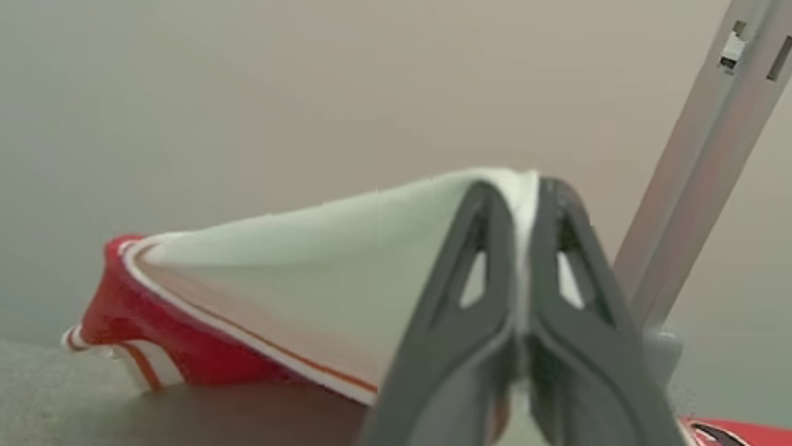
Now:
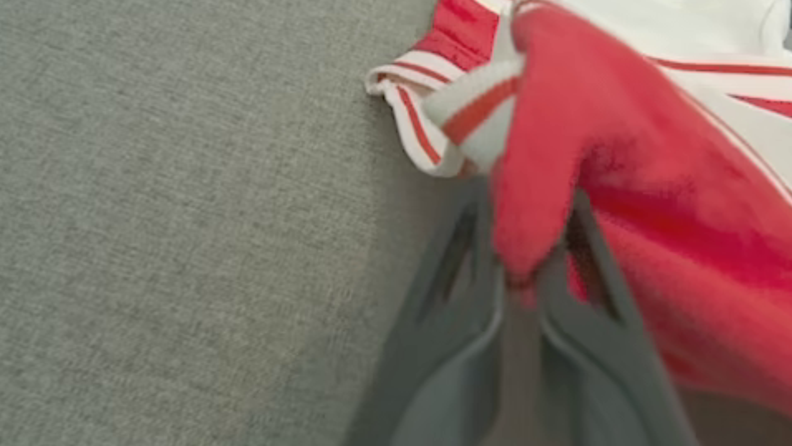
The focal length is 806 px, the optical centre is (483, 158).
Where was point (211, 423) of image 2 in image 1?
out of view
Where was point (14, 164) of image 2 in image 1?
out of view
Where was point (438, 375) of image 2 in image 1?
on the gripper
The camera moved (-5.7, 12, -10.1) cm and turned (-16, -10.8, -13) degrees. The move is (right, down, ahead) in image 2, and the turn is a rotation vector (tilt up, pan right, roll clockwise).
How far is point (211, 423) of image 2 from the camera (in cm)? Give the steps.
Match in image 1: out of view, so can't triangulate
Depth ≈ 17.0 cm
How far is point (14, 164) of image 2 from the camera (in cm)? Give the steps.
Match in image 1: out of view, so can't triangulate
Depth ≈ 19.0 cm
